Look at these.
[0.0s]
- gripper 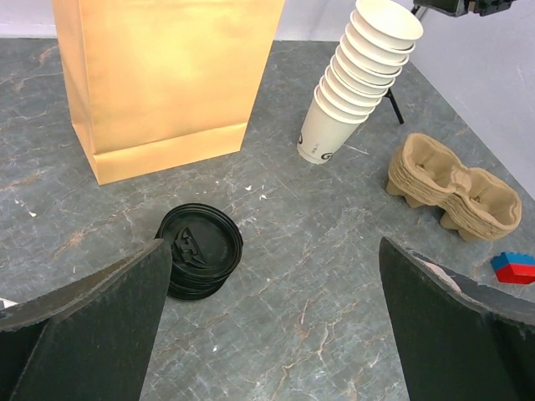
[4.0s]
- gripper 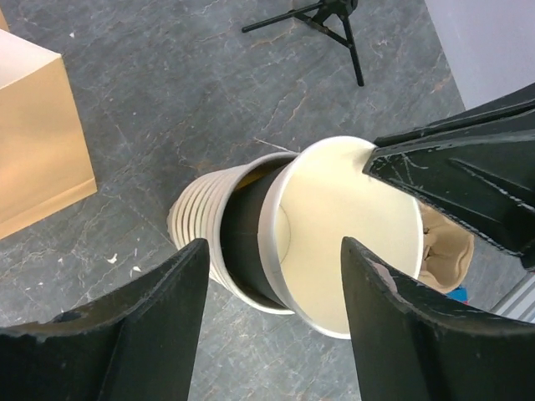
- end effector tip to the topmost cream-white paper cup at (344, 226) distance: 0.064 metres
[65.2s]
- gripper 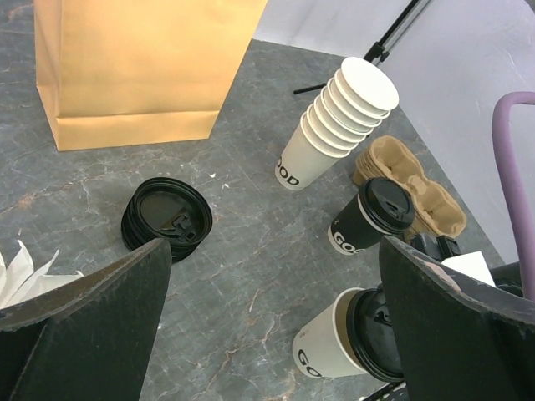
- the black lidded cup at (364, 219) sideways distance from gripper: right: 0.122 metres
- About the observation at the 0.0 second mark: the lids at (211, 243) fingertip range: 0.262 metres
